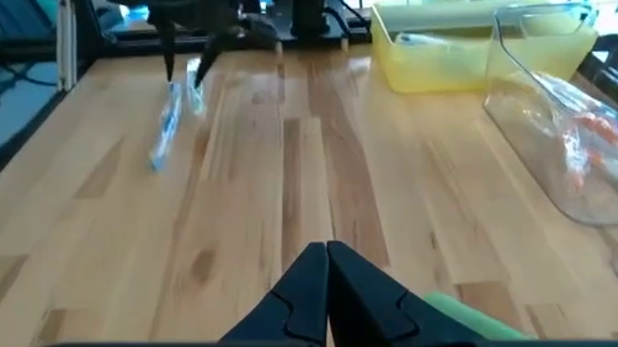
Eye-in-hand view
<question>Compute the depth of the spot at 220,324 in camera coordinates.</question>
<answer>It's roughly 28 cm from the lens.</answer>
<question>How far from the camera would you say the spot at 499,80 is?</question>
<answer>I'd say 48 cm.</answer>
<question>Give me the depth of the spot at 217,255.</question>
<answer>Depth: 33 cm.</answer>
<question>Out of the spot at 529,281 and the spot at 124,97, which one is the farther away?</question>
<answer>The spot at 124,97, by depth.</answer>
